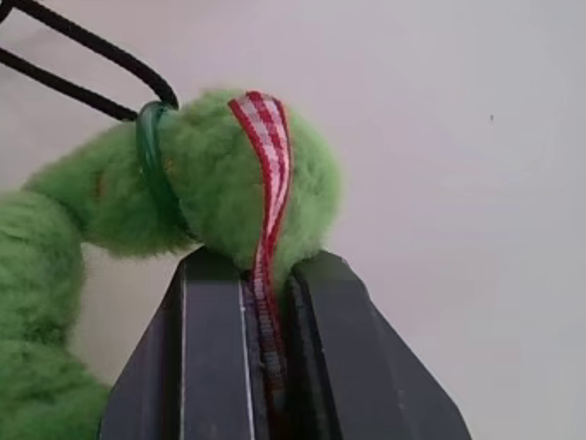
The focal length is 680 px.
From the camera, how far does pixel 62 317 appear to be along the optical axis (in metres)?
0.09

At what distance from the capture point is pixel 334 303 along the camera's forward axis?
0.259 feet

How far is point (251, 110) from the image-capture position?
0.09m

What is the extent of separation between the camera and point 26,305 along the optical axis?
3.45 inches

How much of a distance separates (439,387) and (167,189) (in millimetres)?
46

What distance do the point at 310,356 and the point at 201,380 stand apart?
0.46 inches

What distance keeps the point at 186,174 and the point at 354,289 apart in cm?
2.8

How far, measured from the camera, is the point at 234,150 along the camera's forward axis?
8.9 centimetres

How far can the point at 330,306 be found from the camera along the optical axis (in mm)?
78

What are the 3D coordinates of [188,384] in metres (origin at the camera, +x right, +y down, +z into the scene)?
(-0.011, 0.016, 0.067)

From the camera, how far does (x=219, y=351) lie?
71 millimetres

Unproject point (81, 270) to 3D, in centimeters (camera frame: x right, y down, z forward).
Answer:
(-3.3, 0.8, 10.1)

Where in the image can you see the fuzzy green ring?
(38,330)

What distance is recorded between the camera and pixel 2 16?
0.456ft
